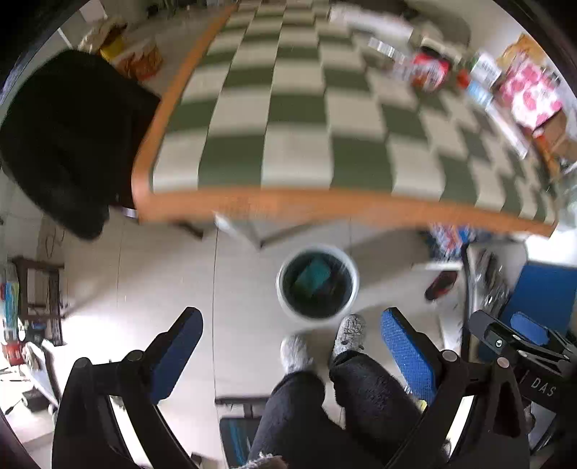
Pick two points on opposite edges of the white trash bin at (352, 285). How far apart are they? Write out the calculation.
True size ≈ 25.1 cm
Opposite edges: (278, 298), (358, 272)
Apparent size = √((358 - 278)² + (298 - 272)²) = 84 px
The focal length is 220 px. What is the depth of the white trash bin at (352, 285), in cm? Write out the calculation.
Depth = focal length × true size / apparent size = 220 × 25.1 / 84 = 65.7 cm
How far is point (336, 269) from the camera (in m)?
0.73
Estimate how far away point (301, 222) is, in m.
0.95
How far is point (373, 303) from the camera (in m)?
0.89
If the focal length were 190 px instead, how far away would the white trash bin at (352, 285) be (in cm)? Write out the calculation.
Depth = focal length × true size / apparent size = 190 × 25.1 / 84 = 56.8 cm
